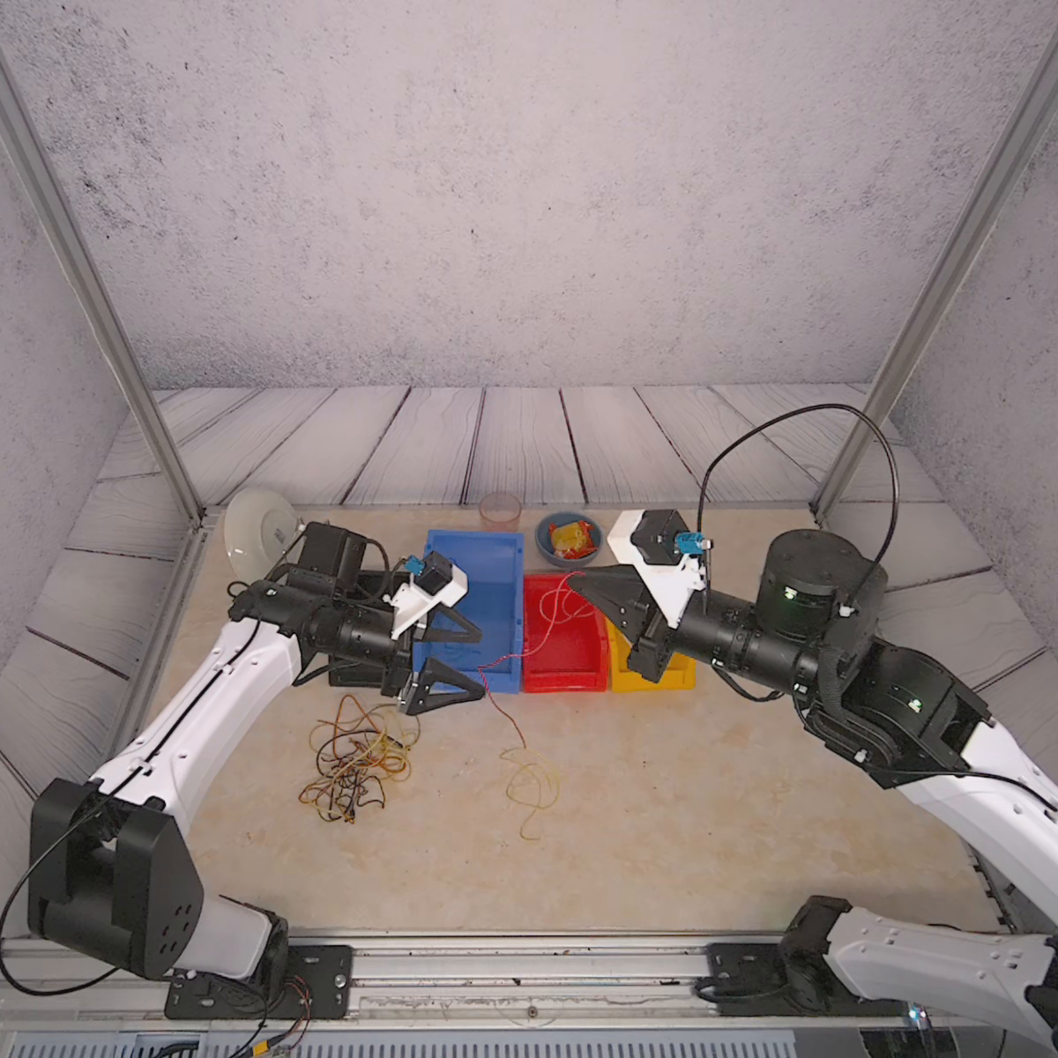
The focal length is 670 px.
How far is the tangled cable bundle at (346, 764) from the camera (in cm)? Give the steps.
Endpoints: (310, 728), (383, 800)
Physical size: about 14.7 cm
Size in pixels = sqrt((383 - 310)^2 + (800 - 728)^2) = 103 px
Distance from the camera = focal length * physical size / size in pixels = 670 * 14.7 / 103 = 95.6 cm
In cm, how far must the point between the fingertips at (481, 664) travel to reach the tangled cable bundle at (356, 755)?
29.7
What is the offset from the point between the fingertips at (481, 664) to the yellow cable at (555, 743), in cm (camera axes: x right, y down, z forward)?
10.9, 15.1, 23.5
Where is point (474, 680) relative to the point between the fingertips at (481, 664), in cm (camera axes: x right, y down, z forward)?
-0.8, 1.0, -3.5
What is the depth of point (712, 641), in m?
0.496
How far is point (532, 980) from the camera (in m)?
0.757
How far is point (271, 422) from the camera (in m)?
1.134
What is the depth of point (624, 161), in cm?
83.6
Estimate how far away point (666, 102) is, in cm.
78.9
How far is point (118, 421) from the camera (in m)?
1.034
